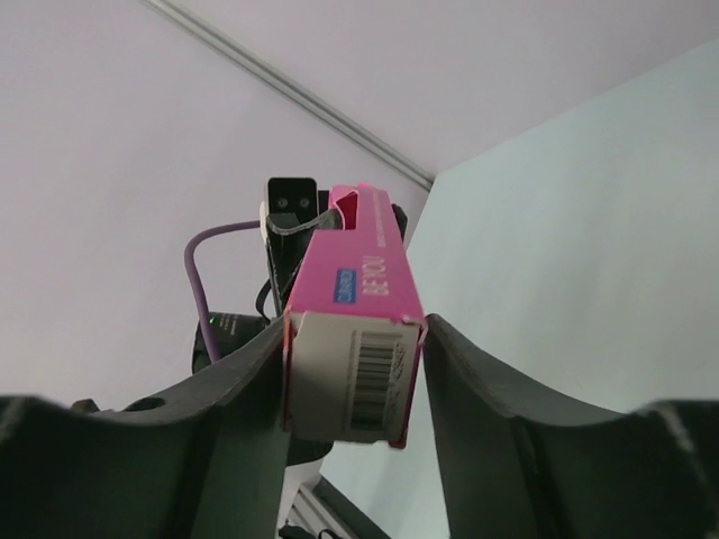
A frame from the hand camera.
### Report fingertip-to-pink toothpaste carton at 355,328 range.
38 millimetres.

